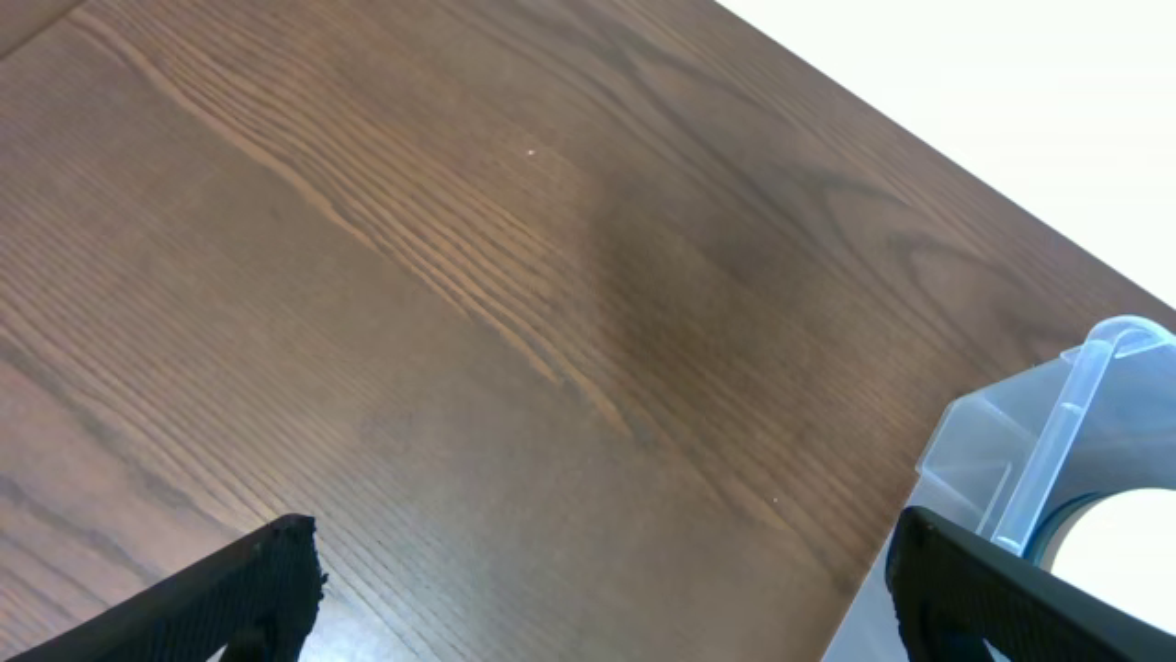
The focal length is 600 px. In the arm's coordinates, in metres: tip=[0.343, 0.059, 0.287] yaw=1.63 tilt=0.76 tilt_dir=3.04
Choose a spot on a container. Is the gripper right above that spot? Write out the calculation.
Container: at (989, 467)
Spot straight below the gripper: (518, 520)
Offset right in the picture: about 0.252 m
Offset up in the picture: about 0.030 m
Picture right, in the arm's axes = (cos(yaw), sin(yaw)) = (cos(1.63), sin(1.63)) = (-0.059, 0.998)
Picture up, in the arm's axes = (-sin(yaw), cos(yaw)) = (-0.998, -0.059)
Move = offset right * picture right + offset up * picture up = 0.252 * (-0.059, 0.998) + 0.030 * (-0.998, -0.059) = (-0.045, 0.250) m
Goal = tip + move = (0.343, 0.059) + (-0.045, 0.250) = (0.298, 0.309) m
Distance to move = sqrt((-0.045)^2 + 0.250^2) = 0.254 m
Lined up (within 0.02 m)? 0.254 >= 0.02, so no
